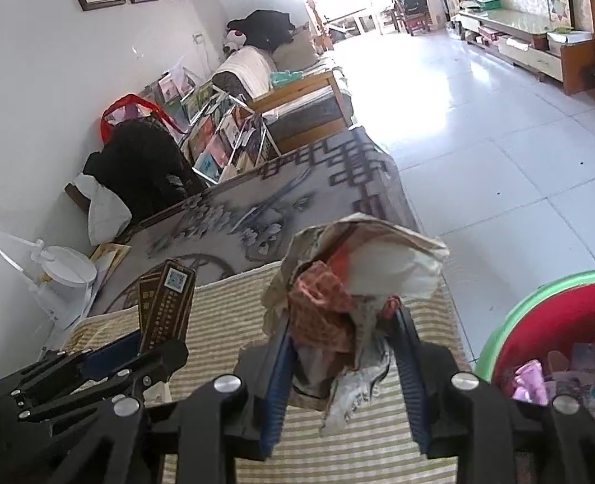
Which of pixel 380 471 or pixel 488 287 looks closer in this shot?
pixel 380 471

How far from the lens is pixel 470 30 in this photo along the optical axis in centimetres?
270.9

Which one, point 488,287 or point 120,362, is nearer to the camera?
point 120,362

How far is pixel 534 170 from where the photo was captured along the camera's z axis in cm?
137.2

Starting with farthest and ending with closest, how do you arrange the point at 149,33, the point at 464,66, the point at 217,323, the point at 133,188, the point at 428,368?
the point at 464,66
the point at 149,33
the point at 133,188
the point at 217,323
the point at 428,368

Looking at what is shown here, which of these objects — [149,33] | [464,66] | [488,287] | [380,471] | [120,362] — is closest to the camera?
[120,362]

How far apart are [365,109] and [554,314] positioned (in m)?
2.716

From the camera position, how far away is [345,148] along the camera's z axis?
26.82 inches

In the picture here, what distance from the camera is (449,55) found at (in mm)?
2900

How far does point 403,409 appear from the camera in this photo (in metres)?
0.280

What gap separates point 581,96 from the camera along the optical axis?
156.7 centimetres

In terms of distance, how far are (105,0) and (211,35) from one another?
5.043ft

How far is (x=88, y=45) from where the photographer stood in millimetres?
1113

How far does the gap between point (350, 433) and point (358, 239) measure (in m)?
0.258

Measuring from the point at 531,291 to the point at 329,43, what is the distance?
4549mm

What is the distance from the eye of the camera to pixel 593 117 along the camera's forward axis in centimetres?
139.1

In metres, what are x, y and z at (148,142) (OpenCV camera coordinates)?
(-0.482, -0.308, 0.996)

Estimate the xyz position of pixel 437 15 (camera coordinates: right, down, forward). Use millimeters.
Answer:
(1822, -3140, 3722)

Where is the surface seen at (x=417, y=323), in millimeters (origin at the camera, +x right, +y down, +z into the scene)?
(124, 87, 340)

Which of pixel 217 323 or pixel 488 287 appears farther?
pixel 488 287

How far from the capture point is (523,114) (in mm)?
1720

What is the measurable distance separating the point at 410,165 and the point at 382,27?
3.894m

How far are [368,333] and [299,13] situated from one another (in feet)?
12.876
